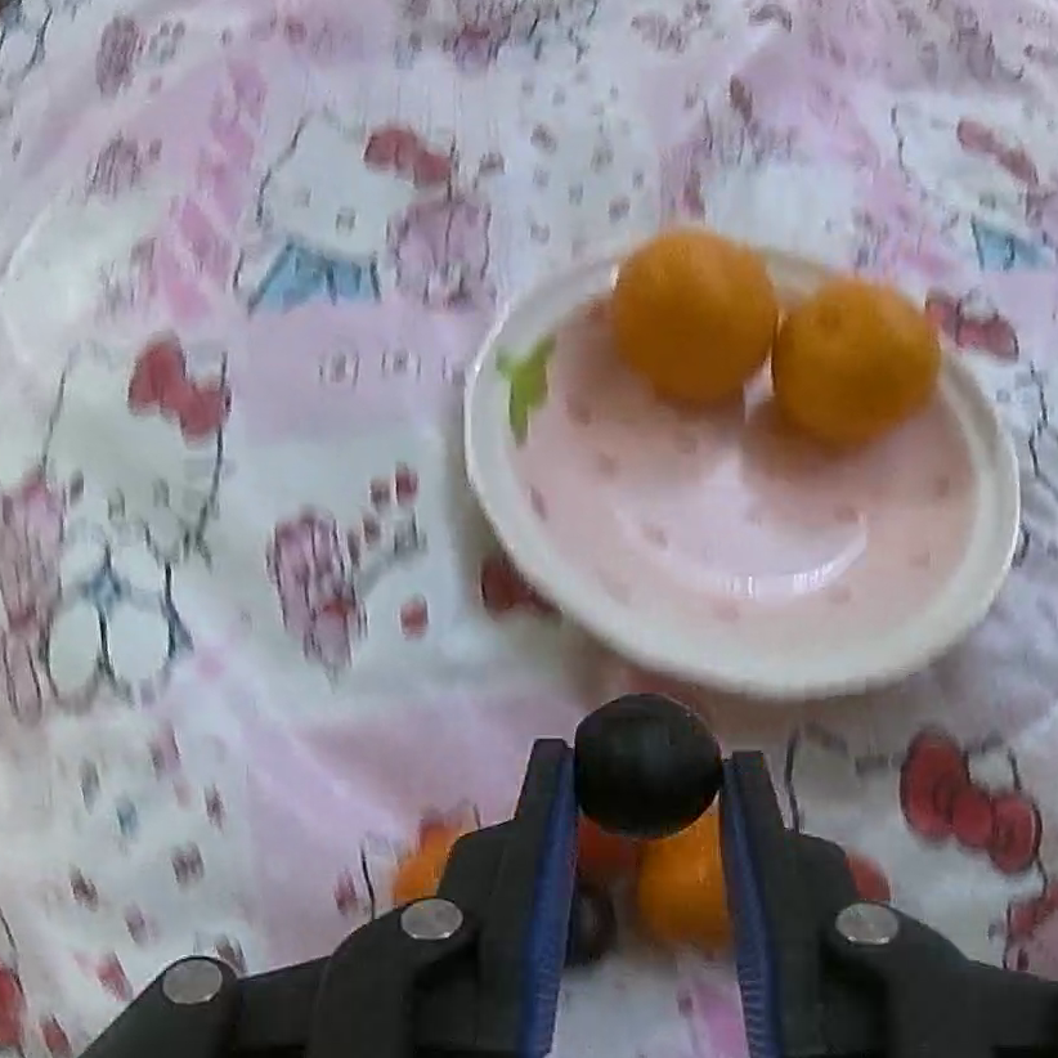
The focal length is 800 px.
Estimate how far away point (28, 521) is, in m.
0.208
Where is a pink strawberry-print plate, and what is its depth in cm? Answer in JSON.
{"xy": [736, 555], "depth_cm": 26.9}
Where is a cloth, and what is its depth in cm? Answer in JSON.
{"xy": [200, 624], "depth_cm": 21.7}
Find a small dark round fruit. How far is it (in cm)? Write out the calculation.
Location: (650, 770)
Opposite edges: (575, 766), (721, 766)
Apparent size = 721 - 575 = 146 px
Real size ≈ 2.0 cm
Distance = focal length * real size / apparent size = 800 * 2.0 / 146 = 11.0 cm
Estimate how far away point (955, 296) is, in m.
0.330
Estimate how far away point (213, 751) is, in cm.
19.8
